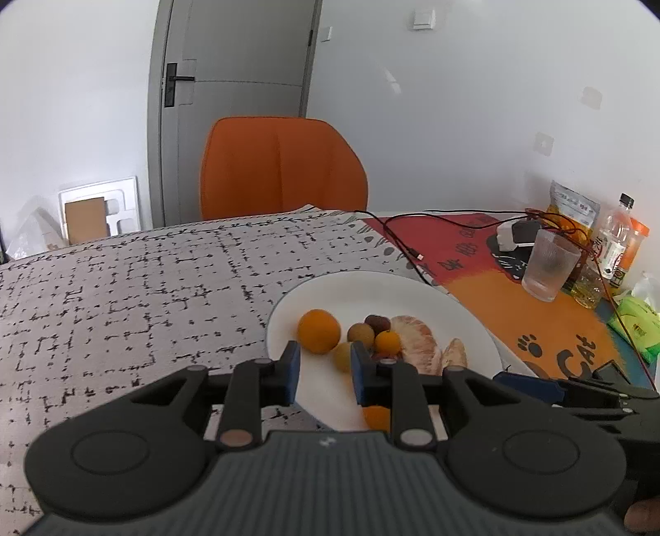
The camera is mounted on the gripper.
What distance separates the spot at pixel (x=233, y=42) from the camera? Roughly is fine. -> Around 118 centimeters
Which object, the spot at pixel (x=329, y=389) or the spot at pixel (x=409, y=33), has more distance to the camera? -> The spot at pixel (x=409, y=33)
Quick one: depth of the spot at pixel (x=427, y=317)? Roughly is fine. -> Around 30 centimeters
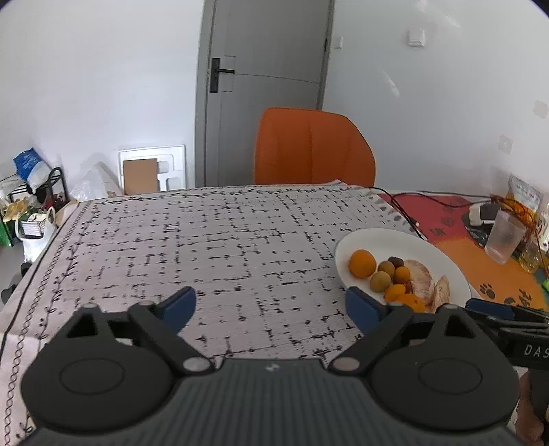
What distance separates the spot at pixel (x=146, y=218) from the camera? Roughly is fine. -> Around 40 centimeters
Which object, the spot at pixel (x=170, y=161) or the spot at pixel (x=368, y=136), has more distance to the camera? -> The spot at pixel (x=170, y=161)
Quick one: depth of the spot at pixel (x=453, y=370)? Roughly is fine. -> Around 5 centimeters
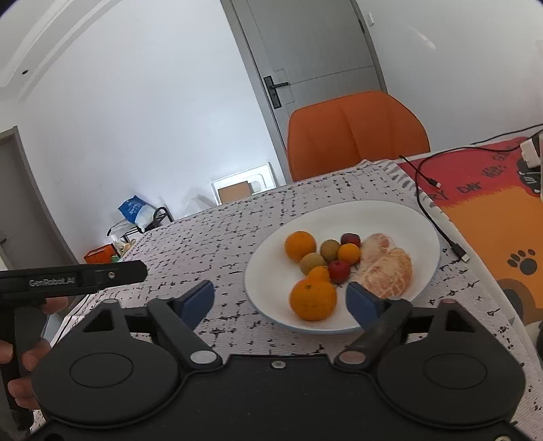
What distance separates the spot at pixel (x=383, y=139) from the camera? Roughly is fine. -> Around 75 centimeters
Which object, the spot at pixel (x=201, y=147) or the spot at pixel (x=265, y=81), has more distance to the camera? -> The spot at pixel (x=201, y=147)
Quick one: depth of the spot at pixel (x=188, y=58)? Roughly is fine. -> Around 143 centimeters
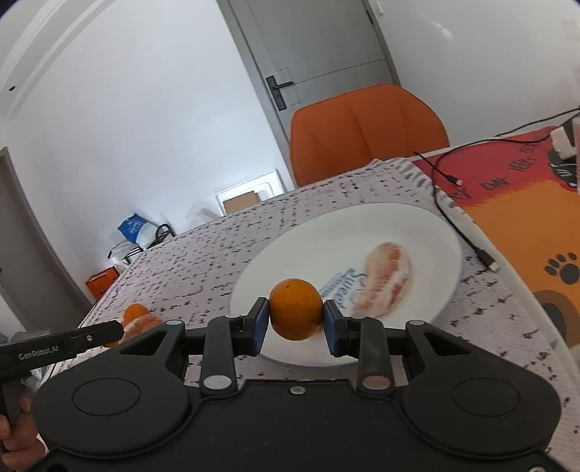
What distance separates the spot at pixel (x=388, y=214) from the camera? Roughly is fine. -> Around 27 centimeters
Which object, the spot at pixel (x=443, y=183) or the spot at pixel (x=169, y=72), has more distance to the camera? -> The spot at pixel (x=169, y=72)
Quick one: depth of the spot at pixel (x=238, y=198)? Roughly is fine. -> Around 179 centimeters
